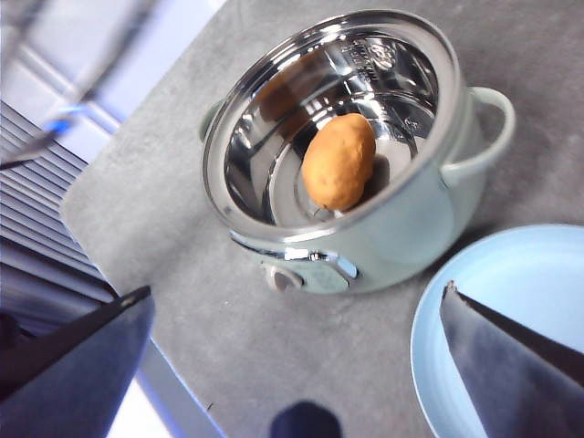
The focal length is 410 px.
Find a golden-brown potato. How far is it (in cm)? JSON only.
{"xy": [339, 160], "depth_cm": 36.0}
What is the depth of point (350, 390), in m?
0.36
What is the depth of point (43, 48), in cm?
120.3
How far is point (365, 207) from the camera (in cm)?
28.3
